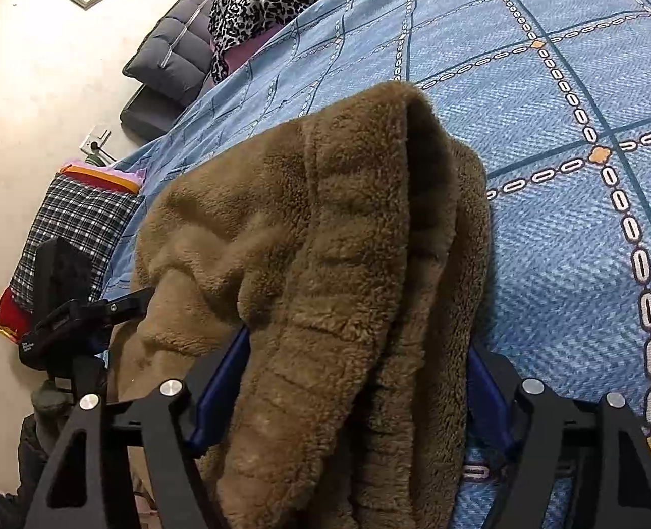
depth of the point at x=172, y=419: 7 cm.
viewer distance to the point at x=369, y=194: 8 cm.
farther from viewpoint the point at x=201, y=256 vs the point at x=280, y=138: The point at x=201, y=256.
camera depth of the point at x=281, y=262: 10 cm.
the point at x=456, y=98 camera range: 18 cm.
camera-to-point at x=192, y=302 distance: 15 cm.
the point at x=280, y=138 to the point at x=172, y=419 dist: 11 cm.
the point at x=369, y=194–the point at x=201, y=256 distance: 10 cm.
